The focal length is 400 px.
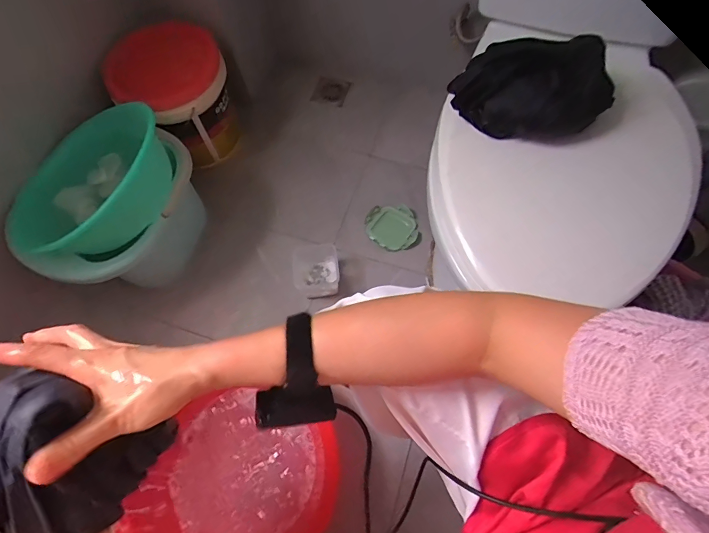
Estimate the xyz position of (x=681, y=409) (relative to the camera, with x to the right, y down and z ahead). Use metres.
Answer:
(0.153, 0.067, 0.185)

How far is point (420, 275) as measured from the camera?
37.48 inches

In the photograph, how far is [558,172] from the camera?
0.73 meters

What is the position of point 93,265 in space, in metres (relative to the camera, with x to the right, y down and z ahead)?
(-0.520, -0.002, 0.789)

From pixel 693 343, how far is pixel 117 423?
37.3cm

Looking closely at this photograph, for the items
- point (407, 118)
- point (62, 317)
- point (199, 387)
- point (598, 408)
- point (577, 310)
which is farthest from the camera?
point (407, 118)

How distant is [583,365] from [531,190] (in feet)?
2.14

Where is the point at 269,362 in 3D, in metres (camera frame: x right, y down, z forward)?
(-0.067, 0.076, 0.313)

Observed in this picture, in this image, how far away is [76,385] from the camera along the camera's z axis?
12.18 inches

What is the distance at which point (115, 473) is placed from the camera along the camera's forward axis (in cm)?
32.1

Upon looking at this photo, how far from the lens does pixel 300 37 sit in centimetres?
118.4

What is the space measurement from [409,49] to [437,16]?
0.345 feet

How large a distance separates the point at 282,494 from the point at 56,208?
2.384ft

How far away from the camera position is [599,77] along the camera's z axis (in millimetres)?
526

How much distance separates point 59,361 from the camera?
0.31 metres

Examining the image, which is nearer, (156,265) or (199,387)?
(199,387)

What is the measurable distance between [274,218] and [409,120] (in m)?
0.44

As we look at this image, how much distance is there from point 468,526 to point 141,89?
102.6 centimetres

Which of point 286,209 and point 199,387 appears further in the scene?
point 286,209

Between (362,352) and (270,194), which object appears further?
(270,194)

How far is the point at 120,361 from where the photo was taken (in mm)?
316

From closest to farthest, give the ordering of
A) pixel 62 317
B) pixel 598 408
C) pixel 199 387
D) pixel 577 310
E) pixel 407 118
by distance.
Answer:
pixel 598 408 → pixel 577 310 → pixel 199 387 → pixel 62 317 → pixel 407 118

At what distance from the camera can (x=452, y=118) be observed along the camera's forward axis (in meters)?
0.56
